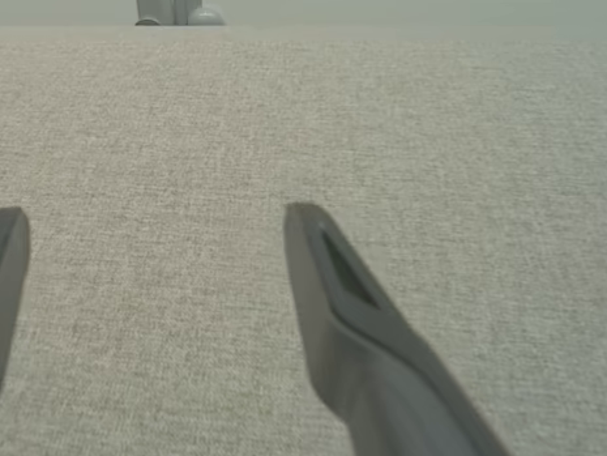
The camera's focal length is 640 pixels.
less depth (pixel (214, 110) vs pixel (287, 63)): Pixel (214, 110).
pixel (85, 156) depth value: 247 millimetres.
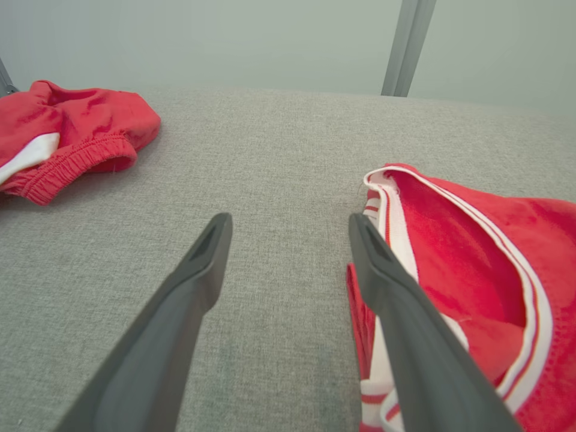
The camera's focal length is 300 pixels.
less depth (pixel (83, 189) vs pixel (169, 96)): Pixel (83, 189).
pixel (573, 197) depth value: 238 millimetres.
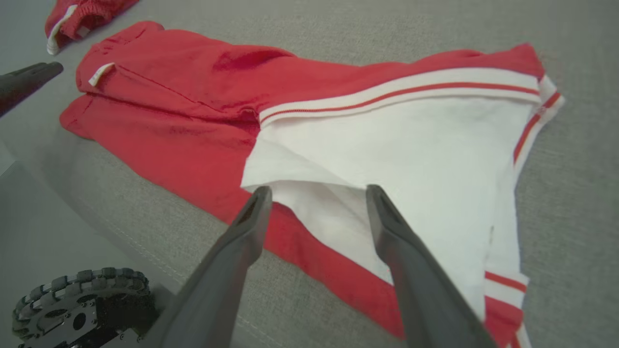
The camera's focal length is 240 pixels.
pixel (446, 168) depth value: 129 millimetres.
